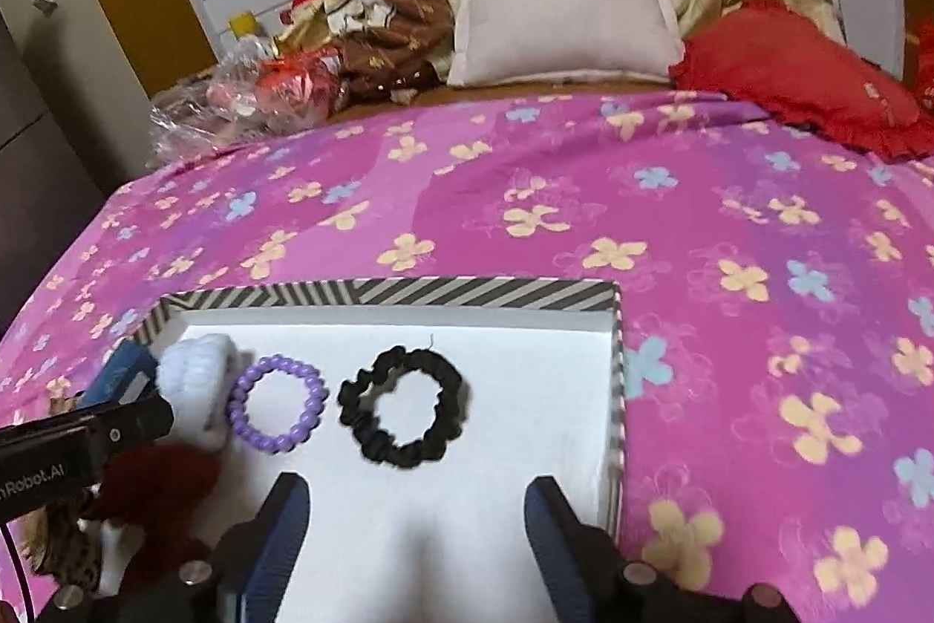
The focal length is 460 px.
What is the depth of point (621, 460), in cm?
14.8
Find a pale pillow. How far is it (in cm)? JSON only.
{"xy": [546, 7], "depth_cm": 55.1}
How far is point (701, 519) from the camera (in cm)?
15.5
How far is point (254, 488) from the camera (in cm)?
22.9
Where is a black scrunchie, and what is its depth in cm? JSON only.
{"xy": [377, 442], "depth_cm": 21.7}
